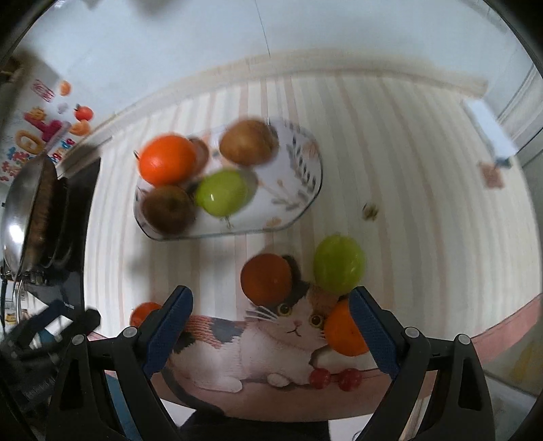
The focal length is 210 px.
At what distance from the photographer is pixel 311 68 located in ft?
0.978

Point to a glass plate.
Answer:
[299, 190]

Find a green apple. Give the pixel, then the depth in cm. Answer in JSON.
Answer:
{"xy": [222, 193], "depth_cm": 22.0}

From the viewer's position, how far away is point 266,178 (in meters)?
0.265

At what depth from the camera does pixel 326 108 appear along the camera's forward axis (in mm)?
284

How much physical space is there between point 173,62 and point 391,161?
0.409m

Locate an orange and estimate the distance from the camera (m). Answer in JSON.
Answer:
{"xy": [346, 334], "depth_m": 0.172}

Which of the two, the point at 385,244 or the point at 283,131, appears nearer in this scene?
the point at 385,244

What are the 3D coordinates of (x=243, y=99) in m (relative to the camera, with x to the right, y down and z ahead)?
(-0.046, -0.233, 0.320)

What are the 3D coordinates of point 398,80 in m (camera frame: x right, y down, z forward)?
(0.257, -0.298, 0.274)

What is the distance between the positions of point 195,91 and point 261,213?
30.5cm

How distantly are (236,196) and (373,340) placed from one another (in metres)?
0.192

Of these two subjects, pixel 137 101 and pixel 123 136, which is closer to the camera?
pixel 137 101

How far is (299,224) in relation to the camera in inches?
9.91

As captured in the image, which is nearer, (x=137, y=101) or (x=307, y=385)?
(x=307, y=385)

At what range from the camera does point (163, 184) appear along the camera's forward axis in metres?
0.248

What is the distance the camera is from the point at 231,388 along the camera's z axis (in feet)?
0.713

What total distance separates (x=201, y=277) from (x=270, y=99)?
0.302 m

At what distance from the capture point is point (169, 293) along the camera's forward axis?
264mm

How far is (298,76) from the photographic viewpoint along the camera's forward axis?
31.2cm

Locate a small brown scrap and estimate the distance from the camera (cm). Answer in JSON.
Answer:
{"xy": [370, 212], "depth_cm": 23.7}
